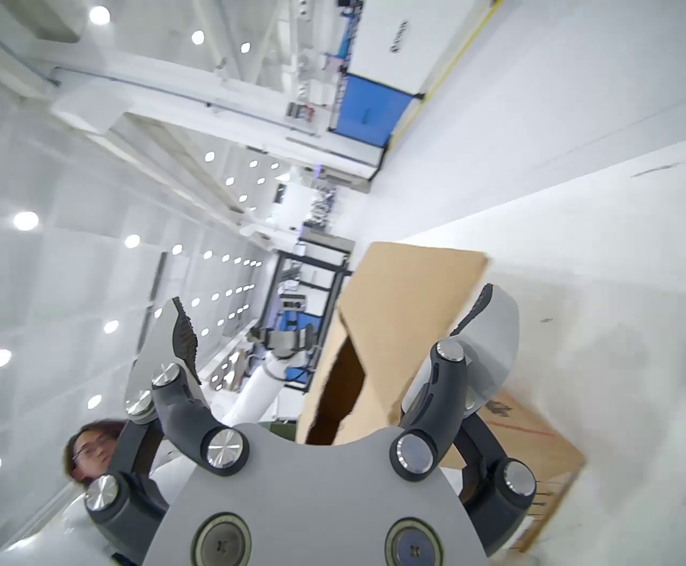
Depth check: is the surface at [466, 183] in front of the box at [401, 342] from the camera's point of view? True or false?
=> False.
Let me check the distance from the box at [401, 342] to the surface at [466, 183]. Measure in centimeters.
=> About 191.2 centimeters.
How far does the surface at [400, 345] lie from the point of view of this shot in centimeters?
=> About 16.3 centimeters.
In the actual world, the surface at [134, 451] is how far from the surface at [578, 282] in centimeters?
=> About 30.7 centimeters.
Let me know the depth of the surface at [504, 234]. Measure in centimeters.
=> About 31.7 centimeters.
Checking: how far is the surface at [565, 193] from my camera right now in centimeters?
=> About 24.1 centimeters.
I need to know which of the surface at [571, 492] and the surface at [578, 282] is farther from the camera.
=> The surface at [578, 282].
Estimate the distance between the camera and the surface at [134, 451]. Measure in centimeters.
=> About 6.8 centimeters.
